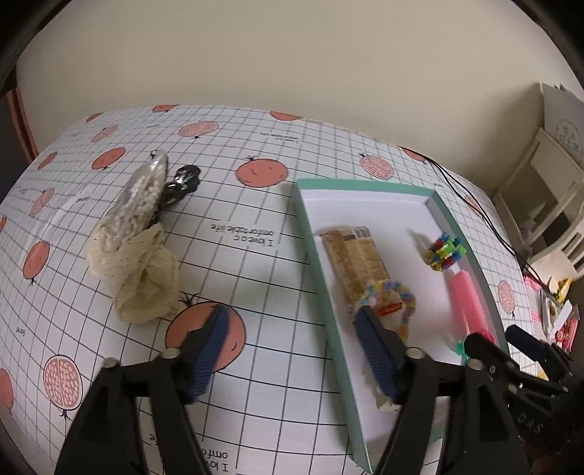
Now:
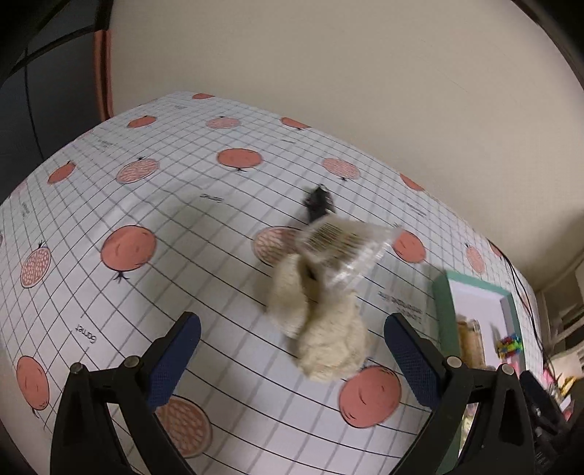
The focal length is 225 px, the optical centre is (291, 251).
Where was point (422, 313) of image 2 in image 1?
[274, 235]
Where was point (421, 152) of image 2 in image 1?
[288, 84]
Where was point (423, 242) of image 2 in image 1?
[287, 164]
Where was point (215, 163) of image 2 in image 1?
[89, 171]
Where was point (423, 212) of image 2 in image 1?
[295, 137]
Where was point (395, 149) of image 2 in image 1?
[261, 91]
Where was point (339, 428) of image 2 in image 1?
hidden
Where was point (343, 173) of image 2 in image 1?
[198, 132]
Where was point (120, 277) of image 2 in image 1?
[32, 281]
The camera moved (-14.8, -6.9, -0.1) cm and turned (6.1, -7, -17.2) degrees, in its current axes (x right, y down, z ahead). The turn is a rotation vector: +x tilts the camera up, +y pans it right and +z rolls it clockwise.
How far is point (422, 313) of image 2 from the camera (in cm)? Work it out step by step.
Match in image 1: (274, 235)
Lens distortion: too large to triangulate
Depth by eye ≈ 23.4 cm
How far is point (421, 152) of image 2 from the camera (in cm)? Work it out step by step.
Match in image 1: (288, 84)
Lens distortion: too large to triangulate
Depth by eye ≈ 39.7 cm
